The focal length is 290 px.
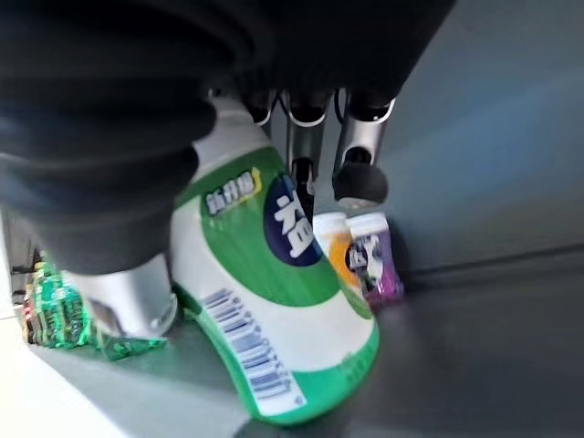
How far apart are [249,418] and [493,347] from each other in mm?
83

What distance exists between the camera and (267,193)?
0.087 metres

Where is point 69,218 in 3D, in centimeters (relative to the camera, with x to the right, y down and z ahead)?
(-4.1, -0.3, 5.7)

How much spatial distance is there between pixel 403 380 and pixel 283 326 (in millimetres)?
42

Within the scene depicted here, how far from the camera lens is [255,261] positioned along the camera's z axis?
8.6 cm

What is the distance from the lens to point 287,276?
0.087 metres

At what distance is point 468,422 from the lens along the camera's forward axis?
6.4 cm

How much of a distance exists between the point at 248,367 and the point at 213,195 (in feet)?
0.171

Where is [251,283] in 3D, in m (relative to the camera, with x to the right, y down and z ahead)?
(-0.008, 0.015, 0.086)

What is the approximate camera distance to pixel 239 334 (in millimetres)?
86

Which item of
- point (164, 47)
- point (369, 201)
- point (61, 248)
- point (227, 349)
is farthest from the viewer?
point (369, 201)

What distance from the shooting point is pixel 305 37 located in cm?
5.9

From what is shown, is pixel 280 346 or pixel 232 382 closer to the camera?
pixel 280 346

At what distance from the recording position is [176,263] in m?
0.084

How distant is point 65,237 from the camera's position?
0.063 metres

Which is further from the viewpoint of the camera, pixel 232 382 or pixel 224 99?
pixel 232 382

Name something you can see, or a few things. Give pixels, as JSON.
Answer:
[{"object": "container", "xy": [273, 301]}]

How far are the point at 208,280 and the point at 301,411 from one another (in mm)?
46
